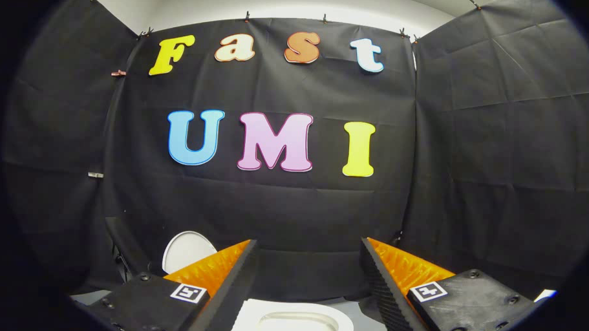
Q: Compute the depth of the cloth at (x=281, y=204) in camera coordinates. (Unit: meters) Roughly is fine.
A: 1.04
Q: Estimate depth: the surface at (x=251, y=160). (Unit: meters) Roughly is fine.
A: 1.03
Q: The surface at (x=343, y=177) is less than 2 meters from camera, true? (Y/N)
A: Y
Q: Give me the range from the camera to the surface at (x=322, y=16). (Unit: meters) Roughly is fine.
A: 1.03
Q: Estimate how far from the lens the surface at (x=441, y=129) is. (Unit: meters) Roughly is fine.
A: 0.84
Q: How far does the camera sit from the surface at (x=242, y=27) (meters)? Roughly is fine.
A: 1.00
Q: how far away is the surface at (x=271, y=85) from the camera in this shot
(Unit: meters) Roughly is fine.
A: 1.02
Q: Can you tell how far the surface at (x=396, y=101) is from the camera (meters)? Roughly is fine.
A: 1.03
